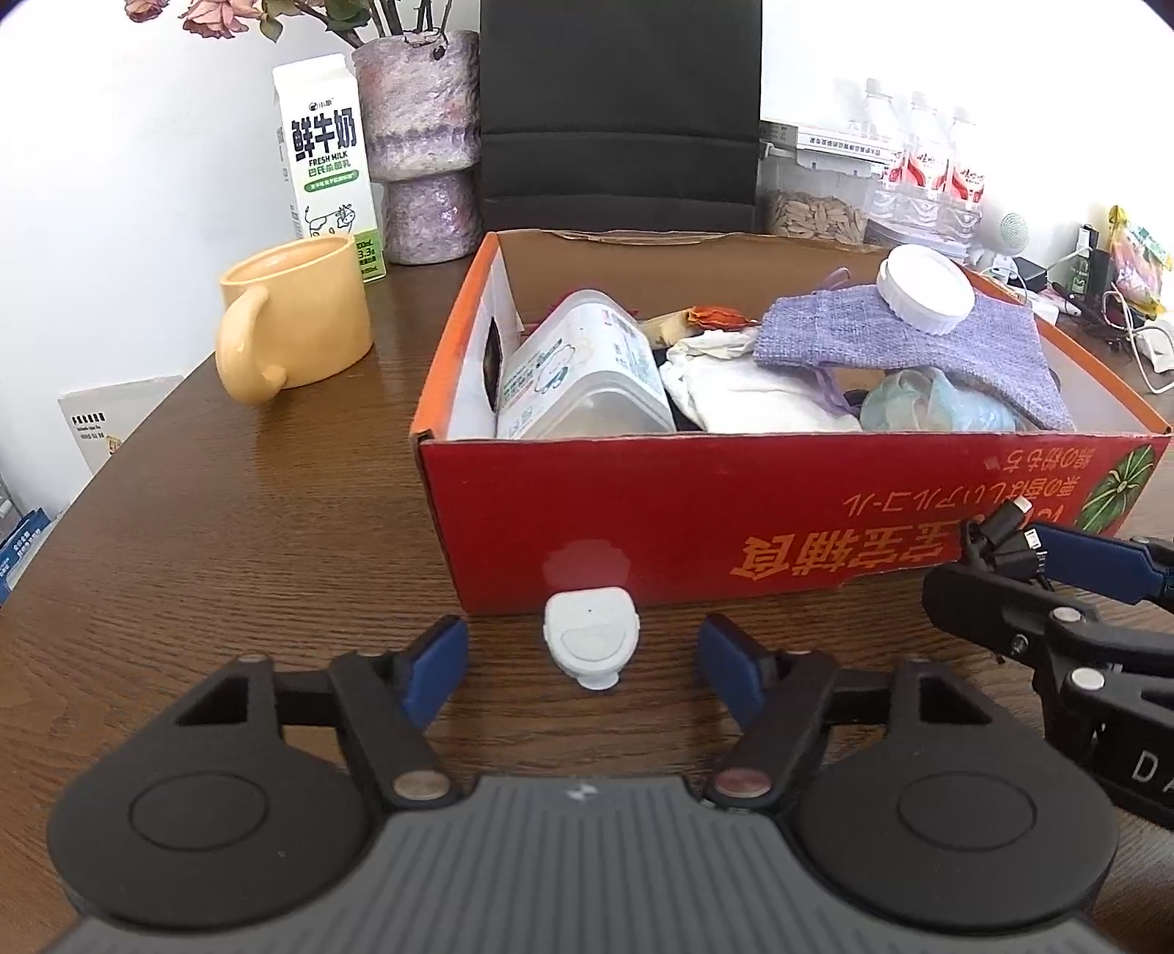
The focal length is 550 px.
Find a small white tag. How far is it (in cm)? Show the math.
Position in the image: (591, 643)
Opposite edges: (587, 589), (597, 690)
Apparent size = √((597 − 587)² + (690 − 589)²) = 101 px
Actual size ≈ 3.0 cm
Depth = focal length × actual size ÷ apparent size = 550 × 3.0 ÷ 101 = 16.3 cm
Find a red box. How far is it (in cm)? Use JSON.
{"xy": [771, 514], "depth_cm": 14.7}
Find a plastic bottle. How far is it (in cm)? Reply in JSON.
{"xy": [588, 375], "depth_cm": 16.8}
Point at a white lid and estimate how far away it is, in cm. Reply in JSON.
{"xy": [927, 288], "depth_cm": 17.6}
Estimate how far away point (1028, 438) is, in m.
0.134
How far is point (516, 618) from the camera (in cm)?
17.4
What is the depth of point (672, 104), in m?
0.392
